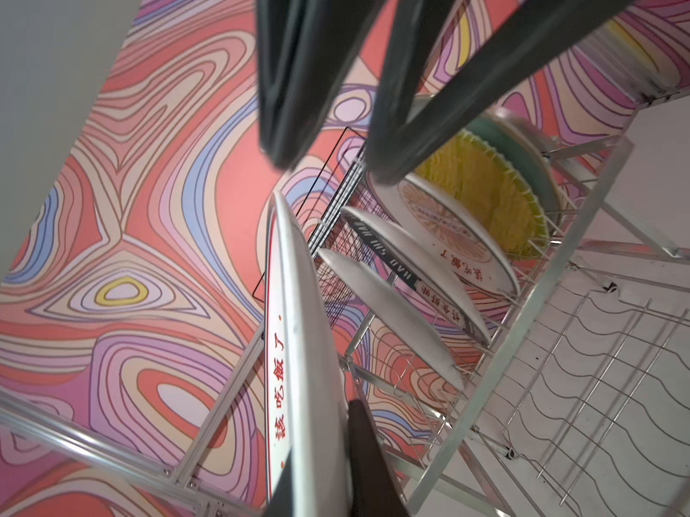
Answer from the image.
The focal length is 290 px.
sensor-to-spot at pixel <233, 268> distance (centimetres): 61.1
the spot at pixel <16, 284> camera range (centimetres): 56.2
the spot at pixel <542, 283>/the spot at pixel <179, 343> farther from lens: spot at pixel <179, 343>
